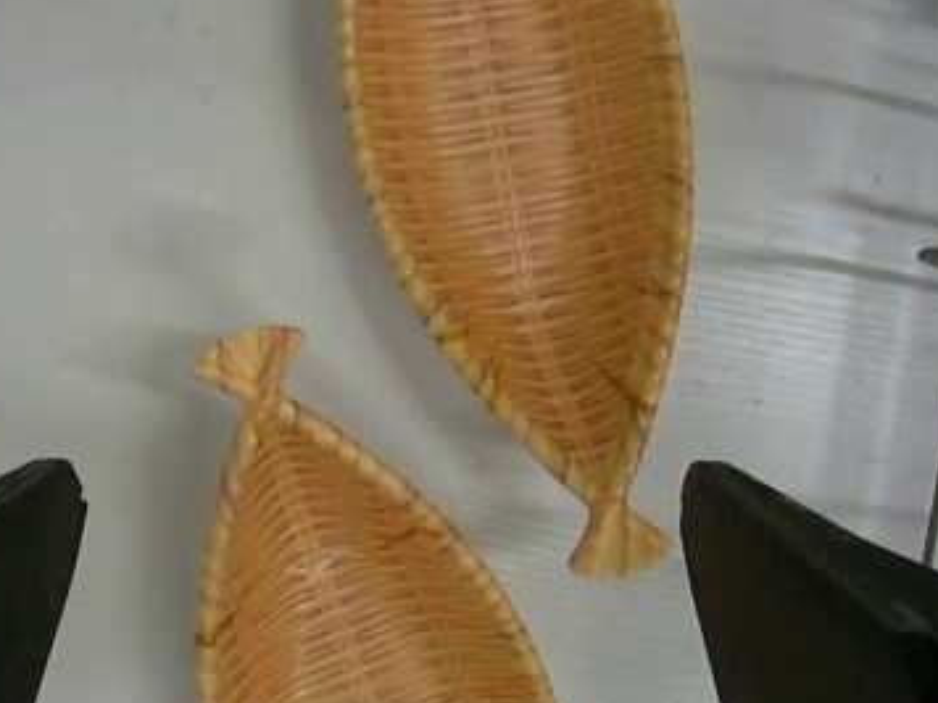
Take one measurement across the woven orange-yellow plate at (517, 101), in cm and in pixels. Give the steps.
True size ≈ 10.2 cm
Edge pixels: (360, 166), (688, 134)
Size in pixels = √((688 - 360)² + (166 - 134)²) = 330 px
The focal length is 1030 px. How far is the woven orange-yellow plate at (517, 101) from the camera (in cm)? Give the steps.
Distance from the camera = focal length × true size / size in pixels = 1030 × 10.2 / 330 = 31.8 cm
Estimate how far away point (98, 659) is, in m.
0.322
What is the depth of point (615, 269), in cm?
32.8
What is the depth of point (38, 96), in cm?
31.0
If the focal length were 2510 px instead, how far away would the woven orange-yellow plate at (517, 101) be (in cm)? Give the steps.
Distance from the camera = focal length × true size / size in pixels = 2510 × 10.2 / 330 = 77.6 cm
